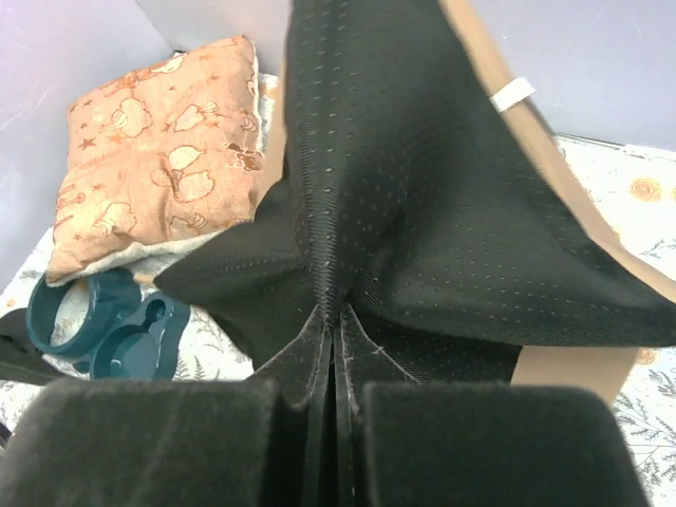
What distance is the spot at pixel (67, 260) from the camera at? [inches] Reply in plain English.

From the viewpoint of this photo, the spot at pixel (67, 260) is 22.2 in away.

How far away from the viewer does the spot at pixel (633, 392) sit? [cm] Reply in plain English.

The estimated depth of the spot at pixel (633, 392) from the camera is 43.2 cm.

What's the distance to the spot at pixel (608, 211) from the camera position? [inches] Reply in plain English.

From where the picture was taken, the spot at pixel (608, 211) is about 20.0 in away.

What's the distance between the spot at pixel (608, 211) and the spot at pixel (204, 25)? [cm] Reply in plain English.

Measured in 3D, the distance from the spot at pixel (608, 211) to the spot at pixel (204, 25) is 71.0 cm.

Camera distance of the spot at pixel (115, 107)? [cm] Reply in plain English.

The spot at pixel (115, 107) sits 64.1 cm from the camera.

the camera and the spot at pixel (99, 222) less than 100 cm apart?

Yes.

